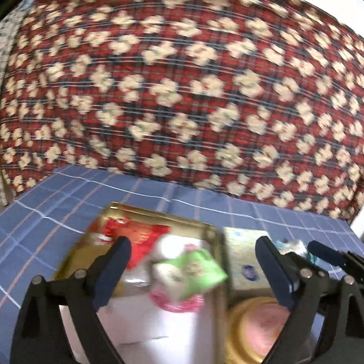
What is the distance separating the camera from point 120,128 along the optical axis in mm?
426

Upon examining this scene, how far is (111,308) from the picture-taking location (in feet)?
0.44

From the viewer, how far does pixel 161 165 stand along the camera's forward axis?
0.47 metres

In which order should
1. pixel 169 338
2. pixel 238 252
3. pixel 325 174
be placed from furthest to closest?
pixel 325 174
pixel 238 252
pixel 169 338

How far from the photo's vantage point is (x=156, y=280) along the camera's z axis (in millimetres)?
164

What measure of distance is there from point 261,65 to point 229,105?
14.9cm

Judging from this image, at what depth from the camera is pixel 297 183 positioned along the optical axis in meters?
0.48

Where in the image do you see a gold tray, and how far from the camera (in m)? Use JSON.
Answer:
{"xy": [216, 232], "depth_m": 0.265}

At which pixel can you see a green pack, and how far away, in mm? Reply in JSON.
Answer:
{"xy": [198, 269], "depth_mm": 169}

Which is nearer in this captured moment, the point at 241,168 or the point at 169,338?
the point at 169,338

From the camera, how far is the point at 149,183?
0.47 meters

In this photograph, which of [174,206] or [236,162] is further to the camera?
[236,162]

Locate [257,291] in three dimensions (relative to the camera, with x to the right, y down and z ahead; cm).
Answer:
(9.6, 14.0, 17.2)

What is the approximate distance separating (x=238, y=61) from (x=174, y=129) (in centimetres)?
24.3

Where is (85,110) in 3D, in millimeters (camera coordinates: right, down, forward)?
(-276, -205, 403)

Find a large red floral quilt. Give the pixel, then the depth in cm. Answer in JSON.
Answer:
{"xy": [198, 98], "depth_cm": 37.9}

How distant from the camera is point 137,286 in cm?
17.3

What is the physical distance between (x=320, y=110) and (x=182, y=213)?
0.51 meters

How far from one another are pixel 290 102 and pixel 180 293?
0.49m

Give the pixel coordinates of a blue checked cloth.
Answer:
[43,207]

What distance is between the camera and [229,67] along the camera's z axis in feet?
1.11
